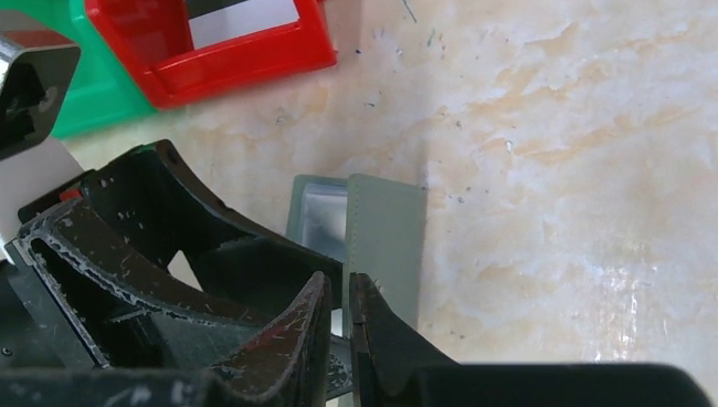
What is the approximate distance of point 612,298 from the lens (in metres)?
0.245

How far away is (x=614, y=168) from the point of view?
9.79 inches

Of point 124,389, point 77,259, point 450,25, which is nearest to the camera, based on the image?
point 124,389

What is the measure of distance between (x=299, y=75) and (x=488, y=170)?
0.131 meters

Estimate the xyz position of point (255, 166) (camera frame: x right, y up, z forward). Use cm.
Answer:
(-6.7, 2.4, 30.8)

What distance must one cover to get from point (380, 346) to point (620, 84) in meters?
0.229

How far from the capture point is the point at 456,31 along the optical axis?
10.92 inches

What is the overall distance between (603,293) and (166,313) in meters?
0.212

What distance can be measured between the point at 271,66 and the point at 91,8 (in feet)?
0.322

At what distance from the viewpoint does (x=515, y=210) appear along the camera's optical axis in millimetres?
261

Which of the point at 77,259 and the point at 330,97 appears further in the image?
the point at 330,97

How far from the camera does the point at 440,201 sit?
0.898 ft

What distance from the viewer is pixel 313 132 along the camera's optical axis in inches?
11.75

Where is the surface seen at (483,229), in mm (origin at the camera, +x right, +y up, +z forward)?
(69, -14, 265)

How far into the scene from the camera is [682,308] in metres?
0.235

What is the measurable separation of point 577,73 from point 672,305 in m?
0.128

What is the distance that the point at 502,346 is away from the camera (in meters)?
0.258

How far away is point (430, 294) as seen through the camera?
27.1cm

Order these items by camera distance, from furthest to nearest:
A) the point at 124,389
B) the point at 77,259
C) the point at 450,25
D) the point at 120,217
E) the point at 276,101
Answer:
1. the point at 276,101
2. the point at 450,25
3. the point at 120,217
4. the point at 77,259
5. the point at 124,389

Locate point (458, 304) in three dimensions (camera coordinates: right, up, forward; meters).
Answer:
(0.056, -0.056, 0.266)

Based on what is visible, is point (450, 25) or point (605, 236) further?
point (450, 25)

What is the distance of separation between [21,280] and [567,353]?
0.244m

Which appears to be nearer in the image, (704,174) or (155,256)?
(155,256)
